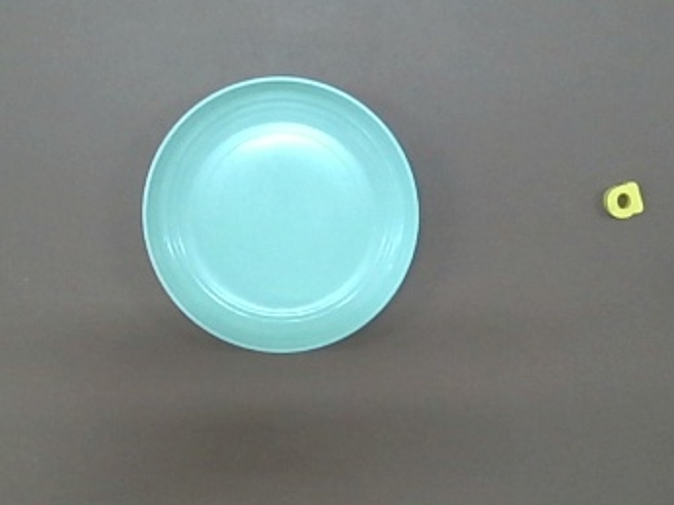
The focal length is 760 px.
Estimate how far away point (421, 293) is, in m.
0.572
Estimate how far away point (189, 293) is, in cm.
55.5
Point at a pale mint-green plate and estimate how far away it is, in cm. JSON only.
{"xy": [277, 201], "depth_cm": 55.4}
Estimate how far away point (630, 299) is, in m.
0.571
